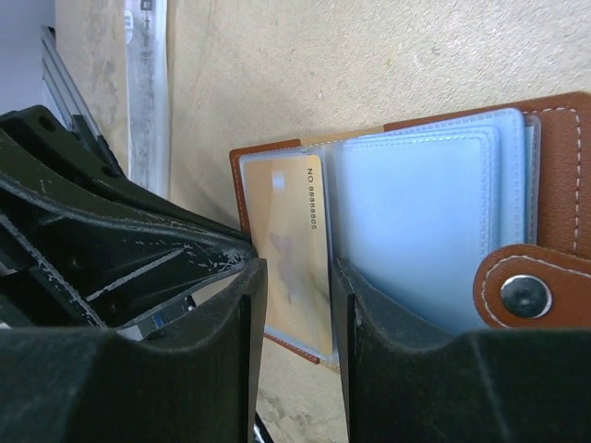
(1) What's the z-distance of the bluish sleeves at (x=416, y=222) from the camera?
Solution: About 11.3 cm
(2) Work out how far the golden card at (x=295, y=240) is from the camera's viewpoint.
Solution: About 15.9 cm
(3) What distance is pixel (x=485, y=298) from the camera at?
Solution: About 9.2 cm
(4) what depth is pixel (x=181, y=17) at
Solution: About 22.5 cm
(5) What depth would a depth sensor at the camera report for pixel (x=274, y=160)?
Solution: About 15.8 cm
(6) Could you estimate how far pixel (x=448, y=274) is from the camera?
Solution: About 10.8 cm
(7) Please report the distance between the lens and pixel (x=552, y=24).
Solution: About 9.0 cm
